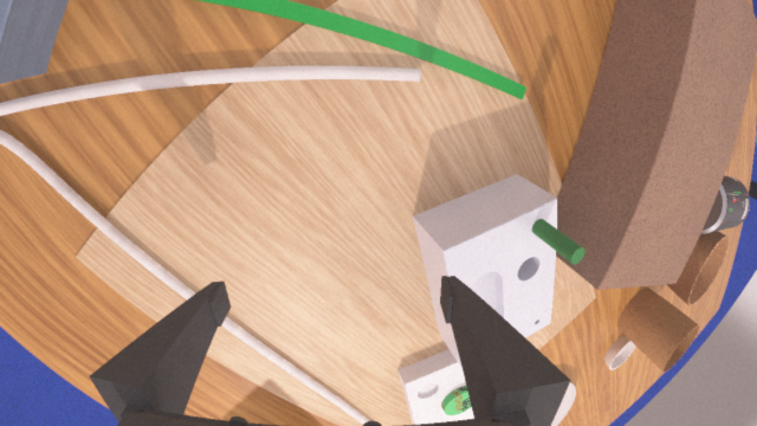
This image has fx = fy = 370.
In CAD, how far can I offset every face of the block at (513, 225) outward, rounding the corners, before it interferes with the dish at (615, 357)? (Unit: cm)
25.9
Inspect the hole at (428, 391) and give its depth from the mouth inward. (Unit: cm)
0.4
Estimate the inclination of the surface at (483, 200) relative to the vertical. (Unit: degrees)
0
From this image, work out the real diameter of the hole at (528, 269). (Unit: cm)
1.7
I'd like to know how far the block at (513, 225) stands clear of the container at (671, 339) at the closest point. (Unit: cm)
21.2
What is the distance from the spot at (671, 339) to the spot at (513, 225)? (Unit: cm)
31.0
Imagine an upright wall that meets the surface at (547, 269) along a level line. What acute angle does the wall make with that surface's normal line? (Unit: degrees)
0
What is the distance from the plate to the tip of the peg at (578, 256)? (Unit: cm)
3.4
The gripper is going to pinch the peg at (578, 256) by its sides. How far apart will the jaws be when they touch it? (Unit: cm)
1.0
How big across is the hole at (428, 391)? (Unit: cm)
1.9
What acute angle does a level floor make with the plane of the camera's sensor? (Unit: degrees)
31
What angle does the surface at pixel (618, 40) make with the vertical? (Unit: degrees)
0
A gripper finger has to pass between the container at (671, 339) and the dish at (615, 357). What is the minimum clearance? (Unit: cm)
1.2
